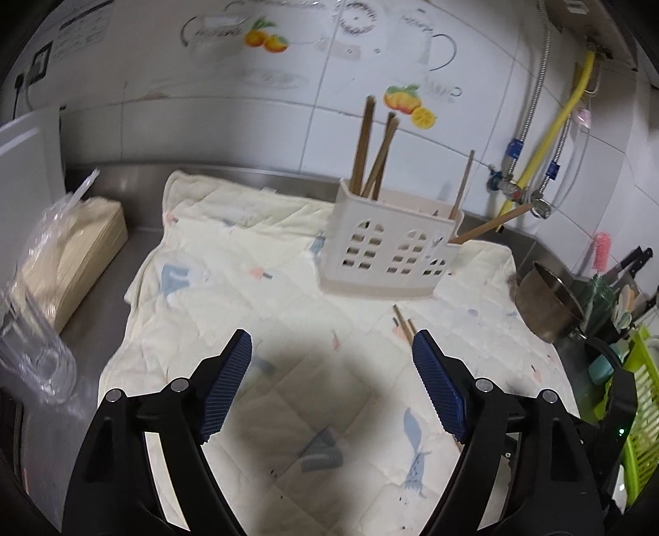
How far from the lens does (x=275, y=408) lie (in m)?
0.202

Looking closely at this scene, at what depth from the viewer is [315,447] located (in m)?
0.181

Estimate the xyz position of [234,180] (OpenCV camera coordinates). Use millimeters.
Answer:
(-146, -127, 343)

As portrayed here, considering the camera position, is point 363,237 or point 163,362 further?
point 363,237

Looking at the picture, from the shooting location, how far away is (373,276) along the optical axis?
0.335 metres

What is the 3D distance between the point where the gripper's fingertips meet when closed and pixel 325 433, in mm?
132

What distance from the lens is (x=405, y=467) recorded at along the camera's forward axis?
0.174 meters

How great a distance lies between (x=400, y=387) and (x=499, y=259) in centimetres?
44.0

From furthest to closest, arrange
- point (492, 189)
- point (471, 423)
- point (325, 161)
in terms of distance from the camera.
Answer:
point (492, 189)
point (325, 161)
point (471, 423)

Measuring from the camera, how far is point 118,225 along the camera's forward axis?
11.45 inches

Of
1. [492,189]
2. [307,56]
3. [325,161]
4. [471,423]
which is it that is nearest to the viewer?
[471,423]

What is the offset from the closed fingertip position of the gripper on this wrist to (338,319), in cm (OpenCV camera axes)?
(0.9, 3.1, 18.2)

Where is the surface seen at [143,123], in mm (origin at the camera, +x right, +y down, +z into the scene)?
(-303, -230, 274)

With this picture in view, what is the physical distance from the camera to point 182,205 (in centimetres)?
33.2

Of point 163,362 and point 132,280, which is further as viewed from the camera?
point 132,280

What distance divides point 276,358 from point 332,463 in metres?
0.120

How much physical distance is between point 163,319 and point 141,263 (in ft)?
0.440

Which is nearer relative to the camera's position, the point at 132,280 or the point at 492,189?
the point at 132,280

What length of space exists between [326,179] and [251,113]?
0.159 meters

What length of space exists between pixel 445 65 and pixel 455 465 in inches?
21.42

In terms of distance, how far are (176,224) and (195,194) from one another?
5.7cm

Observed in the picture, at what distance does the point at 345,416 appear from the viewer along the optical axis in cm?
21.2

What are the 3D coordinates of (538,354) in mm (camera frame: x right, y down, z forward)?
(384, 164, 333)

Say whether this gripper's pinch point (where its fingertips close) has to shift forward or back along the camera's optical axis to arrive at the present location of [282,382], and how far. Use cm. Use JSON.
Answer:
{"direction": "forward", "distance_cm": 9.5}

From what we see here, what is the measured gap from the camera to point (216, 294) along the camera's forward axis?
0.285 m

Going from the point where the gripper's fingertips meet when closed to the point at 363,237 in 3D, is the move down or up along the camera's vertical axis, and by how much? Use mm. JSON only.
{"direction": "up", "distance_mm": 69}

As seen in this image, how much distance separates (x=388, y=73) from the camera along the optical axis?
0.967ft
